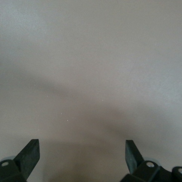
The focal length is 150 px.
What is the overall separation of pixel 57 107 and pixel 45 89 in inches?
2.32

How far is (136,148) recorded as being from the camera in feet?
0.424

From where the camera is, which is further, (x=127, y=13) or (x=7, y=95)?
(x=7, y=95)

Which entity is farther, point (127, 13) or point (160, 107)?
point (160, 107)

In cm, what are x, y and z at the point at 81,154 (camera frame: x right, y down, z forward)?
(-2.8, 18.3, 41.8)

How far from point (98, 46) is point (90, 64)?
48 mm

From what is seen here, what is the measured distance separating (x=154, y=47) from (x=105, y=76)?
14.4 centimetres

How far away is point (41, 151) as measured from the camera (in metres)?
0.415

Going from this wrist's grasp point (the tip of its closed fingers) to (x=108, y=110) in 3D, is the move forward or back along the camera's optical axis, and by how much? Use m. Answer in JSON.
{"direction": "forward", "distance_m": 0.234}

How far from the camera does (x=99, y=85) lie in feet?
1.264

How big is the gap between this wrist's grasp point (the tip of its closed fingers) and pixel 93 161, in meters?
0.296

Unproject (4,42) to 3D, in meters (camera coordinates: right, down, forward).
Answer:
(-0.216, -0.121, 0.363)

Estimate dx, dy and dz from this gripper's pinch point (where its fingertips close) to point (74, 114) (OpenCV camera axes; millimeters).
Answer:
(-34, 0, 234)

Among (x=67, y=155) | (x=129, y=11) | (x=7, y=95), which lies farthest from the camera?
(x=67, y=155)

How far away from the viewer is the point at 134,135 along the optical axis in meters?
0.411

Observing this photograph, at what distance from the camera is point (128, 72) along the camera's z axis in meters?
0.381

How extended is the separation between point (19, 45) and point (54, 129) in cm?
23.6

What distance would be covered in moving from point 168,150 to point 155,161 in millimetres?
49

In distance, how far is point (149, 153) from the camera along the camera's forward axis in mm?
422

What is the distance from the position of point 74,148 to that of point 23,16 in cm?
36.9

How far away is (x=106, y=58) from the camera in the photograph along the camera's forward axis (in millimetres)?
374

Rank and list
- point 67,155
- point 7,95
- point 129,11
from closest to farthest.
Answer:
point 129,11
point 7,95
point 67,155

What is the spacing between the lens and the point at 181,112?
0.403 meters

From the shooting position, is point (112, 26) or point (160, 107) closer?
point (112, 26)

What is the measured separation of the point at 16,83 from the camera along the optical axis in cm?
38.0

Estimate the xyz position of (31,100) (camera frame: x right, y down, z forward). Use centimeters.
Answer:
(-15.8, 2.5, 38.9)

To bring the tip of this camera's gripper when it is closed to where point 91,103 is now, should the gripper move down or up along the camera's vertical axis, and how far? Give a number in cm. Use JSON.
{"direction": "up", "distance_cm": 3.1}
